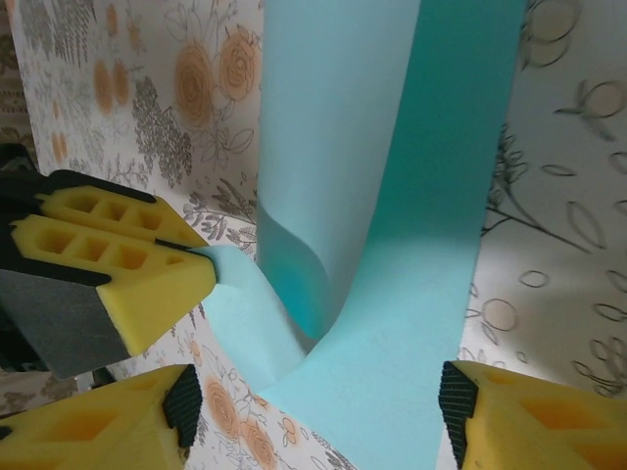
the spot at (598, 108) distance from lens = 8 centimeters
the spot at (487, 275) distance from lens = 10 centimeters
the spot at (151, 86) distance from lens = 23 centimeters
